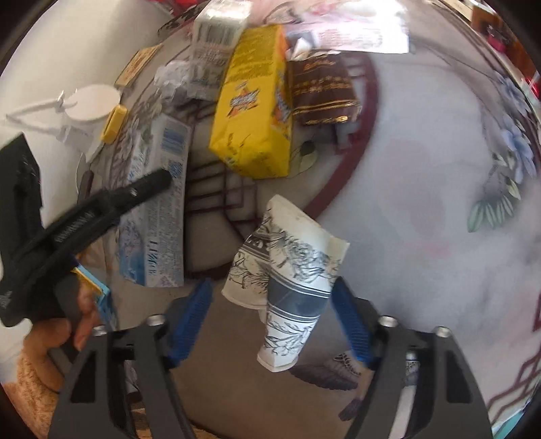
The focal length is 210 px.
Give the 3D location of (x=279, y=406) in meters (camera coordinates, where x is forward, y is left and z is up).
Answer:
(0.132, -0.008, -0.157)

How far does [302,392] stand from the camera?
0.13m

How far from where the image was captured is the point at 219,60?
13.3 centimetres

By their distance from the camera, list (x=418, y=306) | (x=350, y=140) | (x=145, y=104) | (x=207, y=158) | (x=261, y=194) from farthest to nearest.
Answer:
(x=145, y=104), (x=207, y=158), (x=261, y=194), (x=350, y=140), (x=418, y=306)

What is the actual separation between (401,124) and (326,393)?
216mm

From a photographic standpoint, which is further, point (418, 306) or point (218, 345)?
point (218, 345)

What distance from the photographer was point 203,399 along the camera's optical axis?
16.3 cm

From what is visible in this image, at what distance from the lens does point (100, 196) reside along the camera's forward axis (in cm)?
8.3

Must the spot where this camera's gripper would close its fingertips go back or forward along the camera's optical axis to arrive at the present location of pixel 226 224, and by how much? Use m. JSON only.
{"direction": "forward", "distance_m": 0.041}

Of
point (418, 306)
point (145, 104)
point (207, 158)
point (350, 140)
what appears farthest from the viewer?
point (145, 104)

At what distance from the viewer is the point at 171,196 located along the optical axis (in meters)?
0.15

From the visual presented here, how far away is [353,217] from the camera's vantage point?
13.1cm

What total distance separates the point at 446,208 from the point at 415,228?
0.03 m

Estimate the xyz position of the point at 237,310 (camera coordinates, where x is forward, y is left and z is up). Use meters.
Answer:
(0.158, 0.027, -0.067)

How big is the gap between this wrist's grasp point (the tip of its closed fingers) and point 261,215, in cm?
5.4

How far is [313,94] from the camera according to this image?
0.12 metres

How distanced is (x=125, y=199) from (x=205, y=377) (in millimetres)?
182

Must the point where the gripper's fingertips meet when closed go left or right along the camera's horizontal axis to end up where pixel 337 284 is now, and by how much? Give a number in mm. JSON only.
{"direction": "right", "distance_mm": 34}

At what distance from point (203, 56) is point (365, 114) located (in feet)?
0.47

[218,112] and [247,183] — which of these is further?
[247,183]

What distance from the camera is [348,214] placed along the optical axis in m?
0.13

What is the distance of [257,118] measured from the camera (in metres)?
0.10

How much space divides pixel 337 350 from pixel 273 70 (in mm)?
195

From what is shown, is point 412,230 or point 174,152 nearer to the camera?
point 412,230

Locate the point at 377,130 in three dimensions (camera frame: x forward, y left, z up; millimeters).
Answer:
(129, -80, 73)

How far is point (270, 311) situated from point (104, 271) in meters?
0.33

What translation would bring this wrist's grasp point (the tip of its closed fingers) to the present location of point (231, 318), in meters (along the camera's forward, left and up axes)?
(0.030, 0.034, -0.039)
